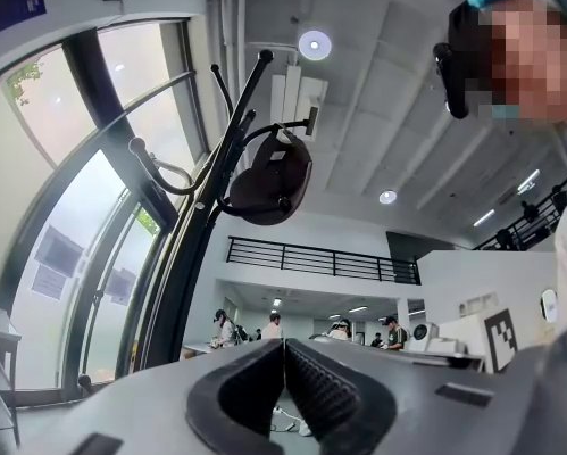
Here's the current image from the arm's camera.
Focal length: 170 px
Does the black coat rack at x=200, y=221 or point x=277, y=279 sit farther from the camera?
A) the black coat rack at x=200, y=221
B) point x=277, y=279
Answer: B) point x=277, y=279
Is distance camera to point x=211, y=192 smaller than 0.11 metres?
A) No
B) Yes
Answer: A) No
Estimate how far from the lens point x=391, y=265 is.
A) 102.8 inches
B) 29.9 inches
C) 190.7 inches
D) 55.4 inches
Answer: C) 190.7 inches
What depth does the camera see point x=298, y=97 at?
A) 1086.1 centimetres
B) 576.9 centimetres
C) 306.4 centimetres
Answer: C) 306.4 centimetres
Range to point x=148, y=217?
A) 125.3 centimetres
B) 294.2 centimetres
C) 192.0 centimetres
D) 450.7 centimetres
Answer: C) 192.0 centimetres
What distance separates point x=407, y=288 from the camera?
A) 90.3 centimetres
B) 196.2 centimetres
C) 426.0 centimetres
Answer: C) 426.0 centimetres
